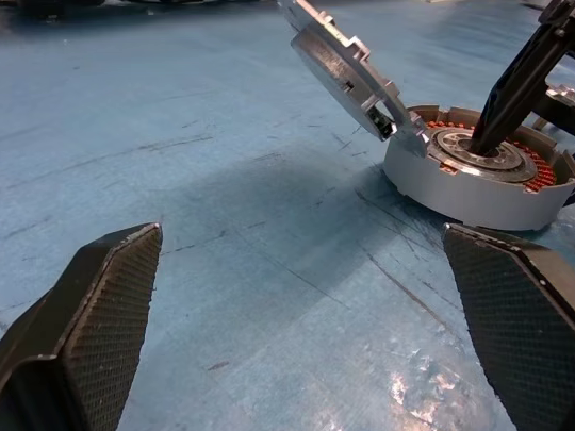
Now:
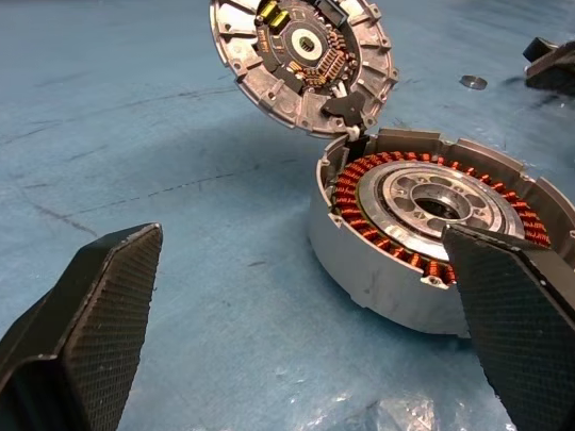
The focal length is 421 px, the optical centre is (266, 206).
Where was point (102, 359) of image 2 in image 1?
on the gripper
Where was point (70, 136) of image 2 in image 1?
[10, 207]
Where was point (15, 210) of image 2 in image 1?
out of view
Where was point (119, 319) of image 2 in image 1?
on the gripper
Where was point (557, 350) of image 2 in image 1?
on the gripper
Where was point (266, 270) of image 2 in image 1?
[231, 374]
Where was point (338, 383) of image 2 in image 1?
out of view
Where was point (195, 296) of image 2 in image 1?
[142, 419]
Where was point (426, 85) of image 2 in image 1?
hidden
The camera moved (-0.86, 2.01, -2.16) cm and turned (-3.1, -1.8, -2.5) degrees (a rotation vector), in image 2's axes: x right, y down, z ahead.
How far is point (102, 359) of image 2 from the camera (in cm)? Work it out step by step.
Match in image 1: it moves with the camera, so can't triangulate
Depth by eye ≈ 7.0 cm
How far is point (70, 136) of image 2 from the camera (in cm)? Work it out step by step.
Match in image 1: (10, 207)
Lens distortion: small
Without the rotation = (10, 207) rotated by (3.1, 1.8, 2.5) degrees = (28, 174)
Shift in x = 28 - 70 = -42 px
Pixels from centre = 28 - 266 = -238 px
Depth = (focal length · move right - pixels from centre · move ahead) / shift = (421 · (-0.86) - (-238) · (-2.16)) / (-42) = (-362.06 - 514.08) / (-42) = -876.14 / (-42) = 20.9 cm
